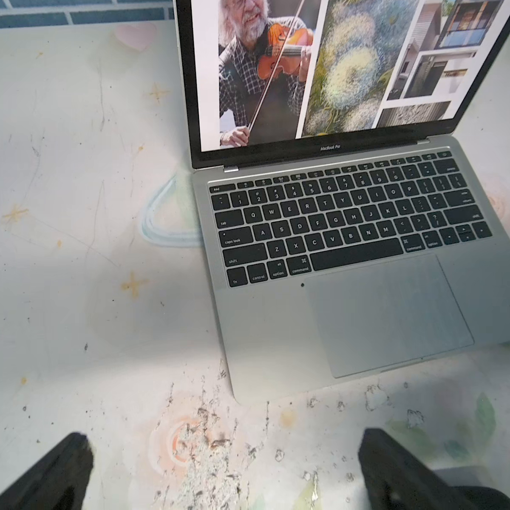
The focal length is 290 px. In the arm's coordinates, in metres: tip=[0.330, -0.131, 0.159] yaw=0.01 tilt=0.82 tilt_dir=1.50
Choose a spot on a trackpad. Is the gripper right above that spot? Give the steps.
Trackpad: pixel (389, 317)
Spot straight below the gripper: (211, 404)
Gap right in the picture: about 0.161 m
Gap up in the picture: about 0.066 m
Picture right, in the arm's axes = (cos(yaw), sin(yaw)) = (cos(0.01), sin(0.01)) = (1.000, 0.010)
Picture up, in the arm's axes = (-sin(yaw), cos(yaw)) = (-0.010, 1.000)
Move = gap right * picture right + gap up * picture up = 0.161 * (1.000, 0.010) + 0.066 * (-0.010, 1.000) = (0.160, 0.068) m
Goal = tip + move = (0.330, -0.131) + (0.160, 0.068) = (0.490, -0.063) m
Distance to move = sqrt(0.160^2 + 0.068^2) = 0.174 m
Lined up (within 0.02 m)? 0.174 >= 0.02, so no
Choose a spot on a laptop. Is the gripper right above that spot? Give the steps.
Laptop: pixel (369, 275)
Spot straight below the gripper: (211, 404)
Gap right in the picture: about 0.149 m
Gap up in the picture: about 0.105 m
Picture right, in the arm's axes = (cos(yaw), sin(yaw)) = (cos(0.01), sin(0.01)) = (1.000, 0.010)
Picture up, in the arm's axes = (-sin(yaw), cos(yaw)) = (-0.010, 1.000)
Move = gap right * picture right + gap up * picture up = 0.149 * (1.000, 0.010) + 0.105 * (-0.010, 1.000) = (0.148, 0.106) m
Goal = tip + move = (0.330, -0.131) + (0.148, 0.106) = (0.478, -0.025) m
Distance to move = sqrt(0.148^2 + 0.106^2) = 0.182 m
Lined up (within 0.02 m)? 0.182 >= 0.02, so no
